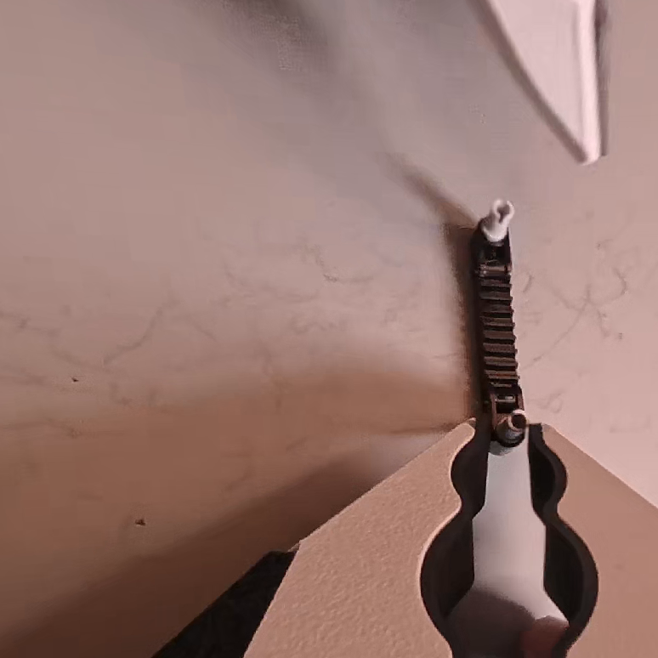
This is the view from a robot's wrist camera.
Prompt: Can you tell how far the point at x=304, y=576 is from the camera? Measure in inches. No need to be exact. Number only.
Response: 4

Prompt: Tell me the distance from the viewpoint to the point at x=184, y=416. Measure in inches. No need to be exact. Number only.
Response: 6

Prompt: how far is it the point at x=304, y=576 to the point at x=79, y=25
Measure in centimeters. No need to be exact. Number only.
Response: 14

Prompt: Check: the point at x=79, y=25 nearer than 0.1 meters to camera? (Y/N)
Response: N

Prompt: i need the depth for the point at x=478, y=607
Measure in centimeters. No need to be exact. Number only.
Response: 14

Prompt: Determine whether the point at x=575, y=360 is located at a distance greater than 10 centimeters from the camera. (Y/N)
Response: Y

